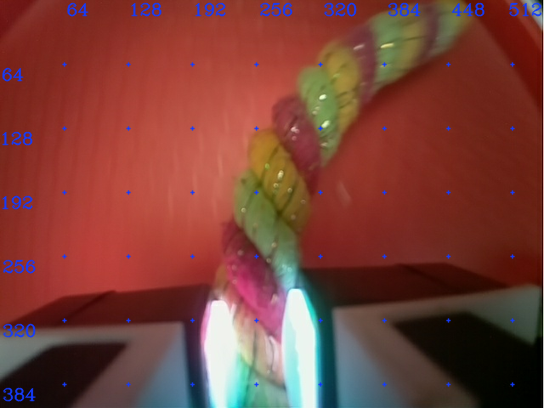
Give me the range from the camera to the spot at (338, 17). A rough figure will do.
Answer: About 5 inches
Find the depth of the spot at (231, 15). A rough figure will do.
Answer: About 5 inches
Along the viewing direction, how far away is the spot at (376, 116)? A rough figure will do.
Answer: About 4 inches
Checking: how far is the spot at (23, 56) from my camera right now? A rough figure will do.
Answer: About 5 inches
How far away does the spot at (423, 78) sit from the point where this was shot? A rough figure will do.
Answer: About 4 inches
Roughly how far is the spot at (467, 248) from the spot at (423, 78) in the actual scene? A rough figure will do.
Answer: About 3 inches
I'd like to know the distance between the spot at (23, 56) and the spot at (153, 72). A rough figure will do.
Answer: About 3 inches
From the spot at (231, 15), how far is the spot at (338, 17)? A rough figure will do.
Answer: About 2 inches
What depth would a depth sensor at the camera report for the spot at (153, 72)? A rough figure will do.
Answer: About 5 inches
